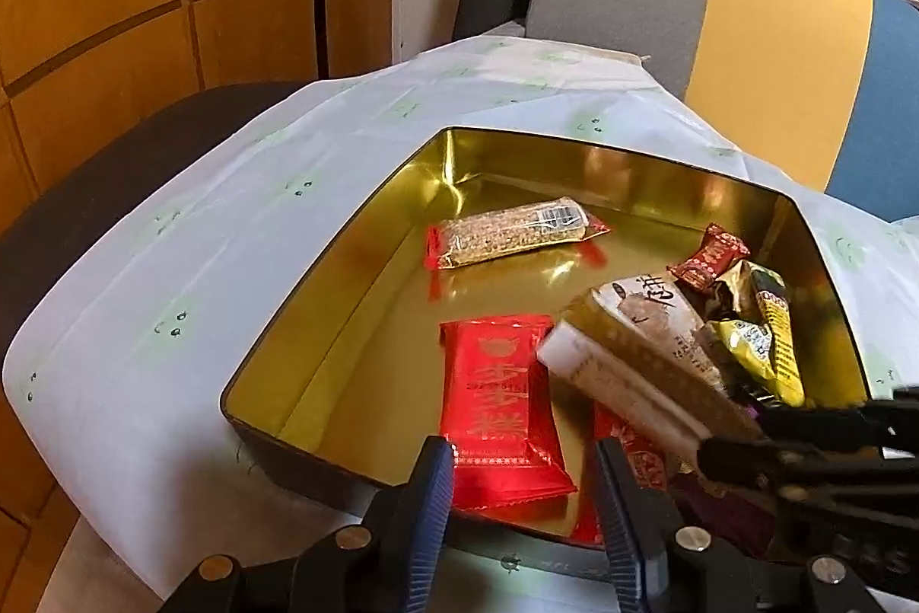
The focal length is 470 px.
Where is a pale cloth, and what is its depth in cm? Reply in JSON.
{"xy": [243, 219], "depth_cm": 32.2}
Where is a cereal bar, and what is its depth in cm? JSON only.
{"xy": [510, 234], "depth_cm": 28.4}
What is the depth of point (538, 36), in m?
0.898
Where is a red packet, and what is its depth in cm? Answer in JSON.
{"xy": [498, 394], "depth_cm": 21.2}
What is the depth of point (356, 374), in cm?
23.3
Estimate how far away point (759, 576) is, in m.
0.067
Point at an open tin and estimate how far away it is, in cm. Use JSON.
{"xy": [799, 219], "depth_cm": 28.5}
